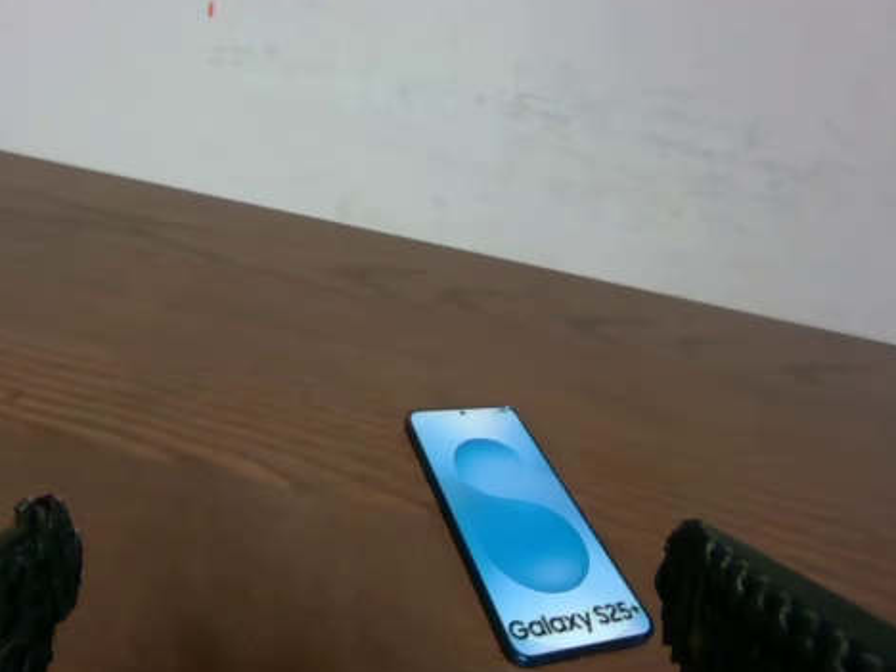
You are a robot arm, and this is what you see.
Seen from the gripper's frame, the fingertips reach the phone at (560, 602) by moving 8.6 cm to the right, 15.7 cm down and 12.7 cm forward.
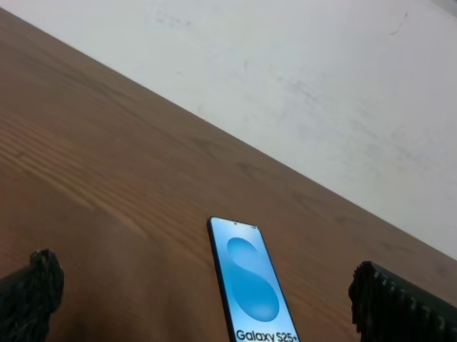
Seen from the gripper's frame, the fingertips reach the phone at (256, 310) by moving 4.8 cm to the right, 17.9 cm down and 13.7 cm forward.
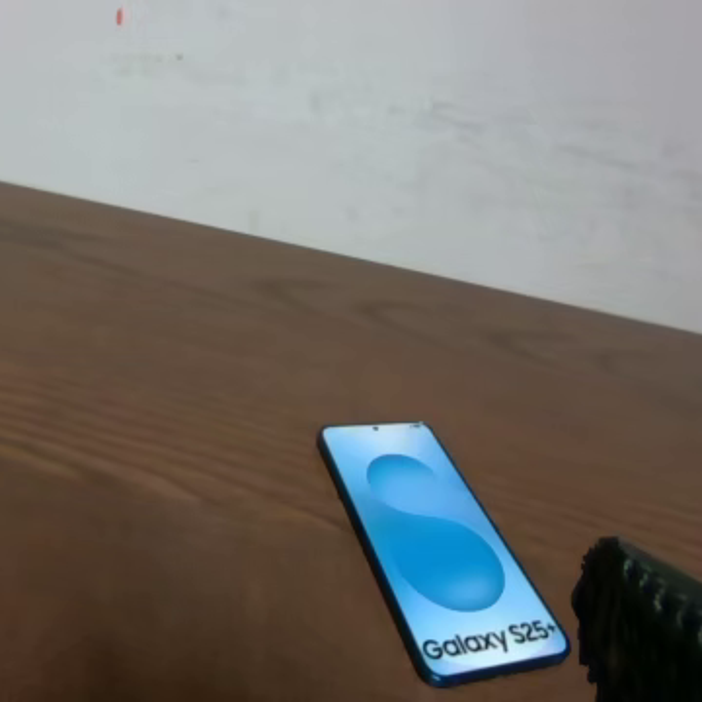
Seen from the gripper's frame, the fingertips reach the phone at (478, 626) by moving 8.7 cm to the right, 15.8 cm down and 12.5 cm forward.
